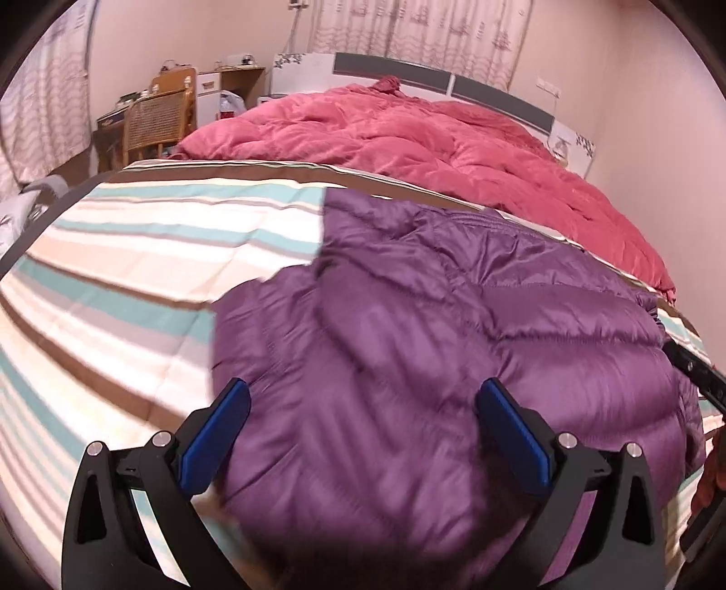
**Distance of the point at (127, 389) relative to the point at (384, 119) in cm? Use a full sentence.**
The segment joining the point at (384, 119) and the point at (127, 389) has a length of 81.0 cm.

**Distance of the point at (127, 389) from the lens in cm? Use a full sentence.**
Seen from the camera, the point at (127, 389) lies at a depth of 11.5 cm.

**Can you see whether the point at (384, 119) or the point at (436, 534) is farther from the camera? Use a full sentence.**
Given the point at (384, 119) and the point at (436, 534), the farther one from the lens is the point at (384, 119).

**How far is the point at (428, 384) from me, looking through this camera in cm? Use a full sentence.**
The z-distance from the camera to the point at (428, 384) is 10.7 cm.

**I need to know which is nearer the camera, the point at (279, 509) or the point at (301, 253). Use a full sentence.**
In the comparison between the point at (279, 509) and the point at (301, 253), the closer to the camera is the point at (279, 509).

**Give me the direct distance from the point at (365, 415) to the point at (301, 253). (in cm) Use a full sentence.**
Taking depth into account, the point at (365, 415) and the point at (301, 253) are 16.1 cm apart.

